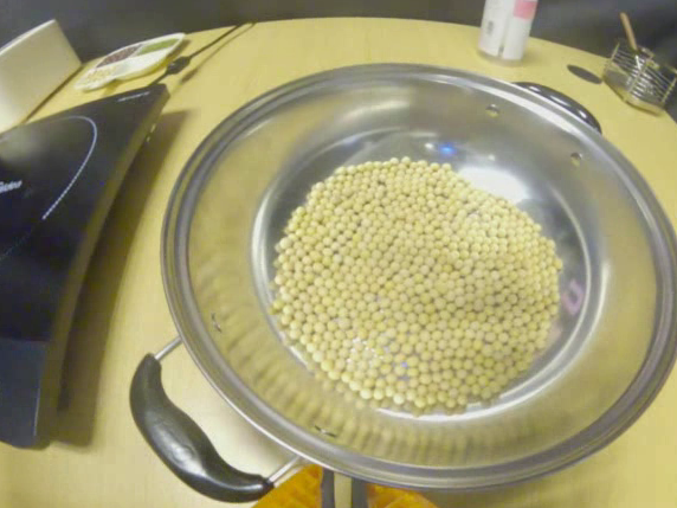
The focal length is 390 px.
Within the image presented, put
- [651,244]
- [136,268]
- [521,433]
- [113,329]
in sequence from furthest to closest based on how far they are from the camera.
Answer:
[136,268] → [113,329] → [651,244] → [521,433]

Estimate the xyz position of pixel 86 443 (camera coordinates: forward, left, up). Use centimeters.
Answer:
(17.3, 16.3, -12.9)

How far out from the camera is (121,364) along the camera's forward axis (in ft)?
0.678

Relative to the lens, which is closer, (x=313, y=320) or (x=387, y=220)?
(x=313, y=320)

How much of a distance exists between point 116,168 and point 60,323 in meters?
0.140

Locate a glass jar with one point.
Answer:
(638, 75)

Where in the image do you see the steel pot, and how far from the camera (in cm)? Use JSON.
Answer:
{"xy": [240, 222], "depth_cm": 20.9}

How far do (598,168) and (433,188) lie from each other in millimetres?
112

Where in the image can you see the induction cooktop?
(8, 244)

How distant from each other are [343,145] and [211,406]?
205 millimetres

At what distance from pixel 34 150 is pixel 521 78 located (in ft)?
1.831

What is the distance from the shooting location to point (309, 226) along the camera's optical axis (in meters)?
0.227

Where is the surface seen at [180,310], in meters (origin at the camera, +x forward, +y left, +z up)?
(0.140, 0.063, -0.024)

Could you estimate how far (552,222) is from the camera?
0.722 ft

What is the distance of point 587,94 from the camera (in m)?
0.390

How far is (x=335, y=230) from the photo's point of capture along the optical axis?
0.224 meters

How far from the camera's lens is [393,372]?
176 mm

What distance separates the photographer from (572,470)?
0.155m

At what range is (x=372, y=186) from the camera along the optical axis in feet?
0.784

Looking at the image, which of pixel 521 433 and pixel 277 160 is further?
pixel 277 160
